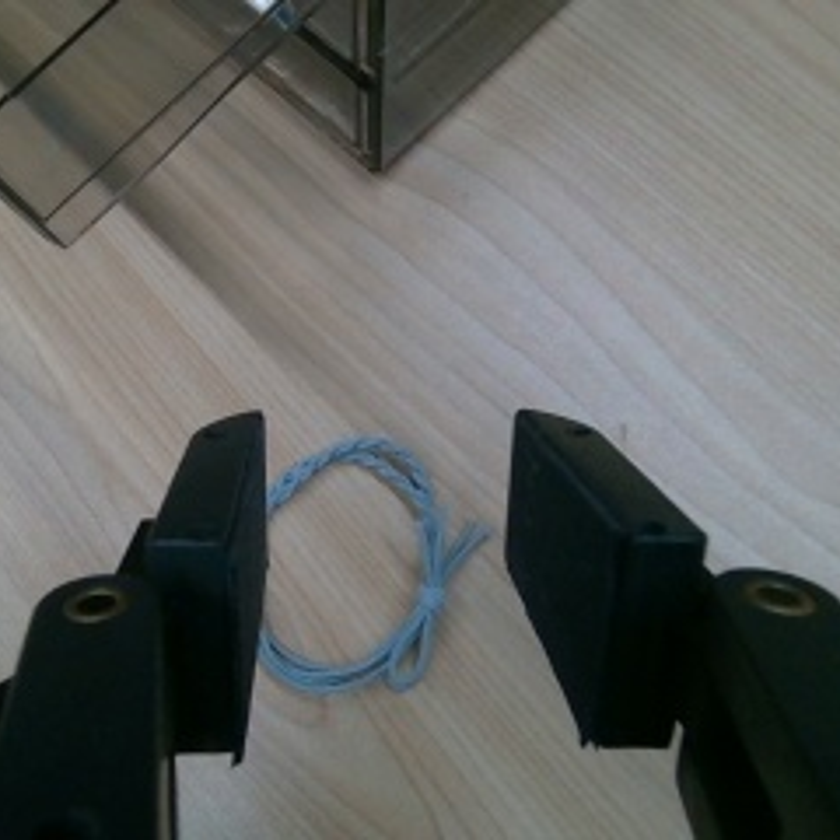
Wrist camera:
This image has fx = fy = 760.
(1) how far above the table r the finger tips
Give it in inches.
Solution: About 3.2in
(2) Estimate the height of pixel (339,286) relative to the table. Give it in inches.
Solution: About 0.0in
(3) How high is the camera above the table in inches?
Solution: About 7.5in
